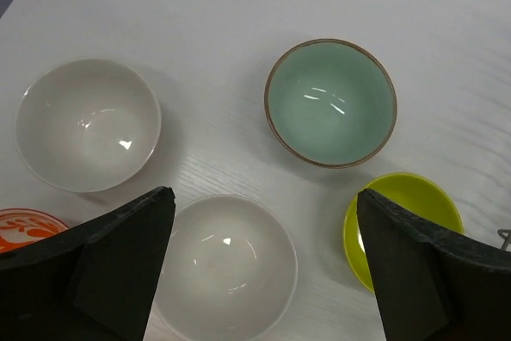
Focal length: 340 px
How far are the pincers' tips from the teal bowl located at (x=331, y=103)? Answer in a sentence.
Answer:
The gap from the gripper tips to the teal bowl located at (x=331, y=103) is around 8.4 inches.
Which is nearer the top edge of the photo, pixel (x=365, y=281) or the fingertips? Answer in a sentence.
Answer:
The fingertips are closer to the top edge than pixel (x=365, y=281).
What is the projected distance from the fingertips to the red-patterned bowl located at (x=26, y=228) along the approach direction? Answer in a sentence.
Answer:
The axial distance from the jaws to the red-patterned bowl located at (x=26, y=228) is 2.0 inches.
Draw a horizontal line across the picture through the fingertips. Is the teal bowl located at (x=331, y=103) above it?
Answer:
Yes.
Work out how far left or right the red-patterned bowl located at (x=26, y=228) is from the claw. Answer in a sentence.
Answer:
With respect to the gripper tips, the lateral displacement of the red-patterned bowl located at (x=26, y=228) is 8.1 inches left.
